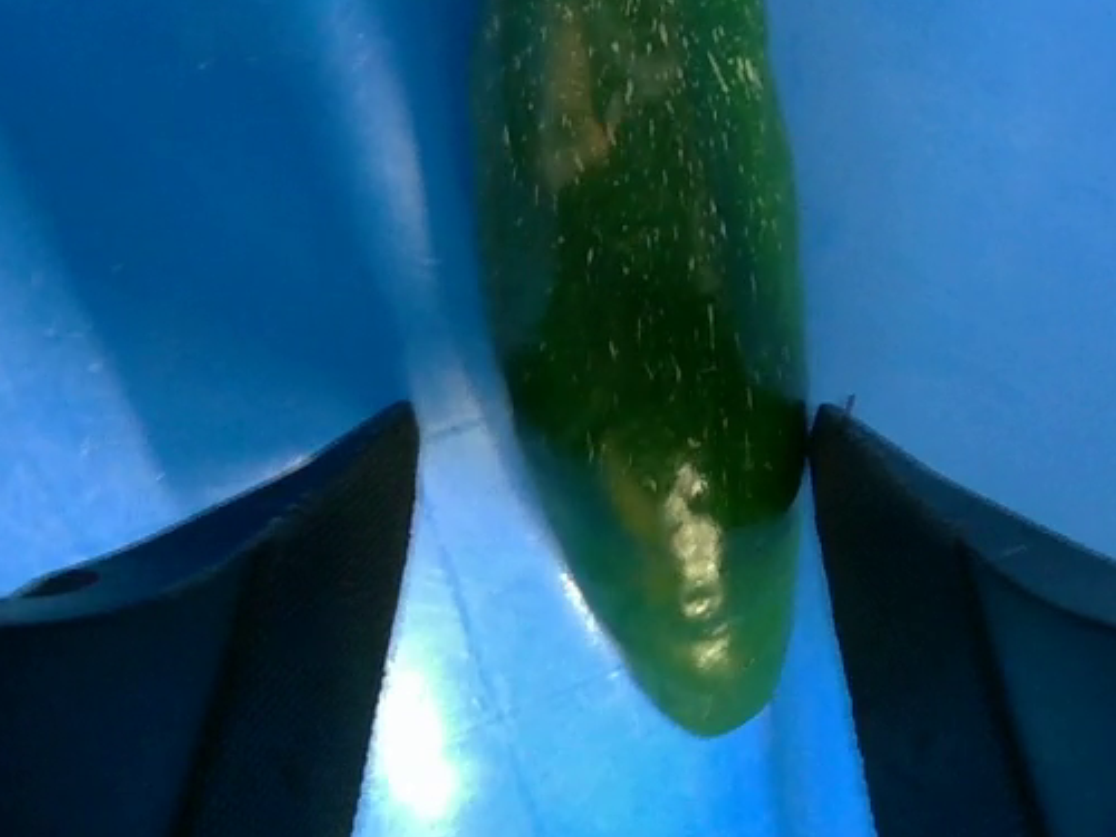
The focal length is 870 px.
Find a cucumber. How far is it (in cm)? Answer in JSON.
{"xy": [639, 260], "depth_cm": 10.9}
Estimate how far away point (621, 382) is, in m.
0.112
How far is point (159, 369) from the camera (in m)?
0.134
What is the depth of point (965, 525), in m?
0.088
